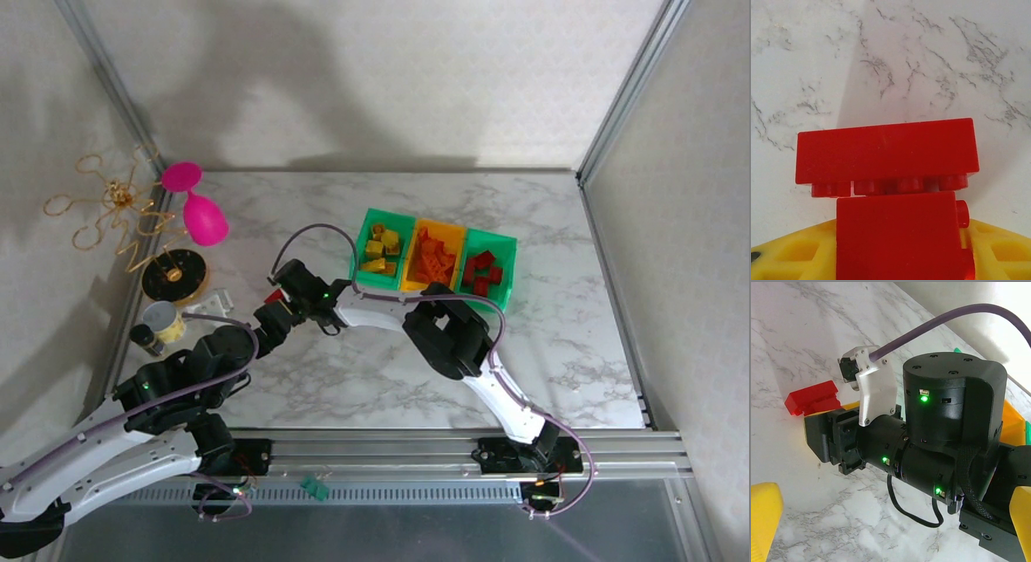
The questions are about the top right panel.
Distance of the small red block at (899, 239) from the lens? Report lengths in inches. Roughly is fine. ~3 inches
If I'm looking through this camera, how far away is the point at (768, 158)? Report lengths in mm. ~120 millimeters
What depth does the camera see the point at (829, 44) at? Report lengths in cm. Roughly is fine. ~13 centimeters
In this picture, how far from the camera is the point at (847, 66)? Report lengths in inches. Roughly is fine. ~5 inches
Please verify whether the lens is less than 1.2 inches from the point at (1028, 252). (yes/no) No
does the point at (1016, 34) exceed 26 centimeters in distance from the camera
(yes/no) No
